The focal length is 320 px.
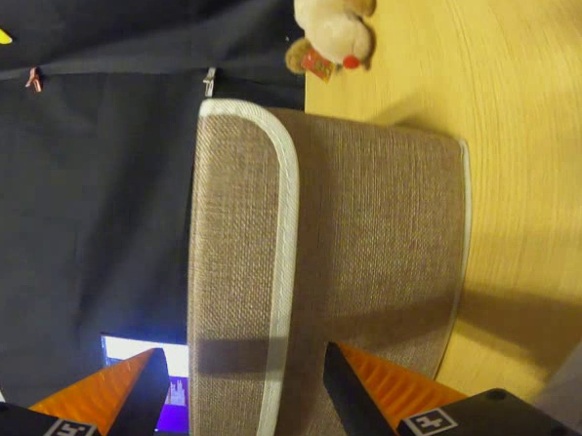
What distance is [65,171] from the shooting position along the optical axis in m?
0.99

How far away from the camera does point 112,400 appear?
0.08 meters

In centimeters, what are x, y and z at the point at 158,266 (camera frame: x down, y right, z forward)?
(19.4, -45.0, 102.1)

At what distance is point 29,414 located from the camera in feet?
0.17

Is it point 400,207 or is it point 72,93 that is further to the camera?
point 72,93

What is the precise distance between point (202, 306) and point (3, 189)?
4.725 feet

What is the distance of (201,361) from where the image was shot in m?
0.14

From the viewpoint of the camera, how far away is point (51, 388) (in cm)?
94.2

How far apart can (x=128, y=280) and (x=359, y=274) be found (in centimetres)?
106.0

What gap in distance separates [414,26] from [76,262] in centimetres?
125.4

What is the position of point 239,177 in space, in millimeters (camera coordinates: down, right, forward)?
(-21, -22, 139)

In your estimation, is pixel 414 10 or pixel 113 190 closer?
pixel 414 10

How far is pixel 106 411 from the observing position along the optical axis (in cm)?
7.2

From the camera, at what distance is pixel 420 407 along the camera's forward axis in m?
0.08

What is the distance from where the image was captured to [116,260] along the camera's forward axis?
1008 millimetres

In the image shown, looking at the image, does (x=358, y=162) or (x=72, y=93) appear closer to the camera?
(x=358, y=162)

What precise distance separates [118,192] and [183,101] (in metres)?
0.44

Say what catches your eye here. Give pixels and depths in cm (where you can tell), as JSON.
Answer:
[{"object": "wooden table", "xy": [552, 132]}, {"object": "woven storage box", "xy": [327, 267], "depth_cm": 16.5}]
